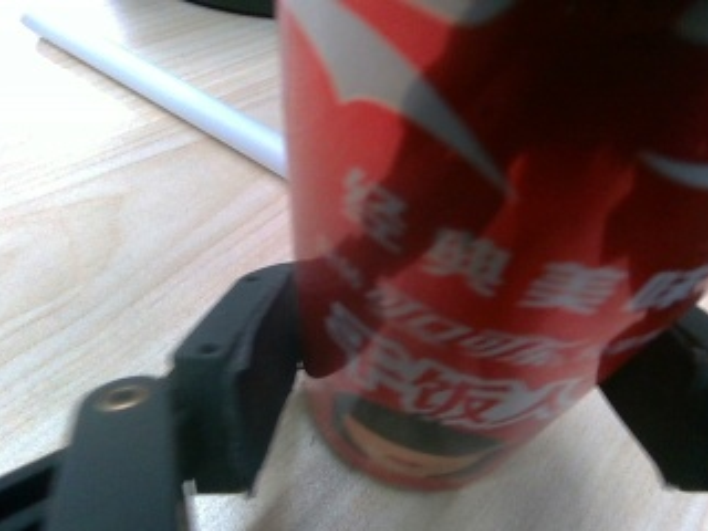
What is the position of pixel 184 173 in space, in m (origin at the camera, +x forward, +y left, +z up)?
(0.157, 0.053, 0.029)

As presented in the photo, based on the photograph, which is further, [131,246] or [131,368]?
[131,246]

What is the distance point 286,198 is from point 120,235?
0.157ft

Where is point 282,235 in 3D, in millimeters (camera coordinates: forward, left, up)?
(145, 21, 9)

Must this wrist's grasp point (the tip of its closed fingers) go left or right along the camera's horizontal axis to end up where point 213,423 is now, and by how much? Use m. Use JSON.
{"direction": "left", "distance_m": 0.039}

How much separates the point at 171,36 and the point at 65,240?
107mm

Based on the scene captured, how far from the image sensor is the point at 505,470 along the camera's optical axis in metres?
0.109

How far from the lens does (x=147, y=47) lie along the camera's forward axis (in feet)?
0.639

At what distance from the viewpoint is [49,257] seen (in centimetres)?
13.5

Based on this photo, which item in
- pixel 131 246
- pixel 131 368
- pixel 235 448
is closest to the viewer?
pixel 235 448

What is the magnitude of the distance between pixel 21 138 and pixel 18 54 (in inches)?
1.88

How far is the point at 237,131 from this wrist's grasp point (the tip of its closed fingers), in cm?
9.2

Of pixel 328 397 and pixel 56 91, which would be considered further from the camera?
pixel 56 91

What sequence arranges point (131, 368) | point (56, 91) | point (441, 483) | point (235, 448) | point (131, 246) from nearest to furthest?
point (235, 448) < point (441, 483) < point (131, 368) < point (131, 246) < point (56, 91)

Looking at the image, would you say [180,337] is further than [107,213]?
No

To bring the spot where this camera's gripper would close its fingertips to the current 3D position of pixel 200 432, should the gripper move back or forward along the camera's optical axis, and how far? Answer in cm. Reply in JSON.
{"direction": "back", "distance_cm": 4.5}

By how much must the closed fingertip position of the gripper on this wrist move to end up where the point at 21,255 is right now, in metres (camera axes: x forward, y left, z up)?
(0.022, 0.107, 0.010)

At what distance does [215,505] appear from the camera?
3.76 inches

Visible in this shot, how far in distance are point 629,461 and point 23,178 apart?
18.5cm

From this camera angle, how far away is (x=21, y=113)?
6.56 inches

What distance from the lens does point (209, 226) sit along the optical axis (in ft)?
0.475

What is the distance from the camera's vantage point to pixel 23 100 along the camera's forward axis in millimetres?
171

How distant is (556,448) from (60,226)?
5.69 inches

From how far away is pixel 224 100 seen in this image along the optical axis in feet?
0.588

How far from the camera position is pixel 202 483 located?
70 mm

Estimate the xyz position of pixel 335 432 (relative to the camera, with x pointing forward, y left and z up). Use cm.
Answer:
(9.4, 0.3, -3.2)
